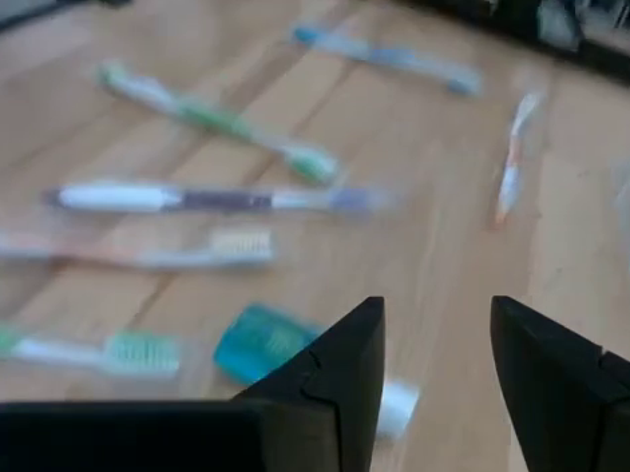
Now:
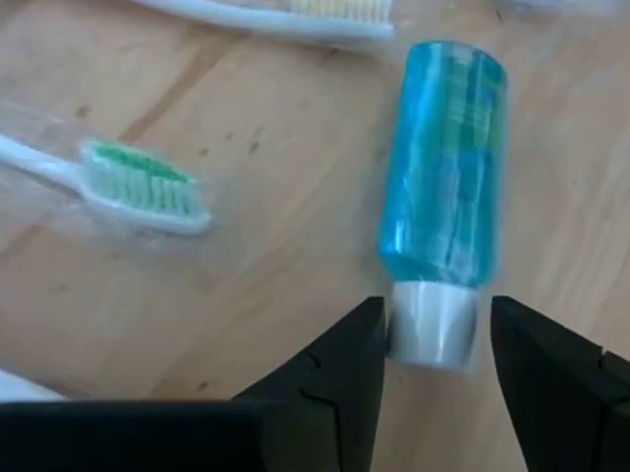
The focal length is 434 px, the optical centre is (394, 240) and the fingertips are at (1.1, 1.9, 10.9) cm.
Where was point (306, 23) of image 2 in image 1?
[222, 259]
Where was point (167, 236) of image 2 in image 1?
[153, 384]
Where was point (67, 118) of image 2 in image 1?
[86, 332]
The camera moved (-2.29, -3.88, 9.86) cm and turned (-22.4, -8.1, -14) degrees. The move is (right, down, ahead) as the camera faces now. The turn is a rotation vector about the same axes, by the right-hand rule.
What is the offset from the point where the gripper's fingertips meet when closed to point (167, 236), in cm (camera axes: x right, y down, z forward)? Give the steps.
Match in image 1: (153, 384)
Lens distortion: small
Corrected for the turn = (153, 384) rotated by (22.4, 8.1, 14) degrees = (228, 158)
Parallax in y = 158 - 236 = -78 px
Pixels from centre = 158 - 240 = -82 px
Depth = (focal length · move down - pixels from centre · move ahead) / parallax = (434 · (-3.88) - (-82) · 9.86) / (-78) = (-1683.92 - (-808.52)) / (-78) = -875.4 / (-78) = 11.2 cm
Right of the camera = (x - centre x) · depth / focal length = (167 - 394) · 11.2 / 434 = -5.9 cm
Down from the camera = (y - centre y) · depth / focal length = (236 - 240) · 11.2 / 434 = -0.1 cm
From the fingertips = (right, down, depth) - fingertips = (-5.9, -0.1, 11.2) - (1.1, 1.9, 10.9) = (-7.0, -2.0, 0.3) cm
Would the fingertips close on that exact spot? no
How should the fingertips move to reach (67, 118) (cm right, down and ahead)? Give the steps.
Match in image 1: (86, 332)
Lens distortion: small
Corrected for the turn = (86, 332) rotated by (22.4, 8.1, 14) degrees = (172, 95)
Parallax in x = 172 - 67 = 105 px
Pixels from centre = 172 - 394 = -222 px
Depth = (focal length · move right - pixels from centre · move ahead) / parallax = (434 · (-2.29) - (-222) · 9.86) / 105 = (-993.86 - (-2188.92)) / 105 = 1195.06 / 105 = 11.4 cm
Right of the camera = (x - centre x) · depth / focal length = (67 - 394) · 11.4 / 434 = -8.6 cm
Down from the camera = (y - centre y) · depth / focal length = (118 - 240) · 11.4 / 434 = -3.2 cm
From the fingertips = (right, down, depth) - fingertips = (-8.6, -3.2, 11.4) - (1.1, 1.9, 10.9) = (-9.7, -5.1, 0.5) cm
Would the fingertips close on that exact spot? no
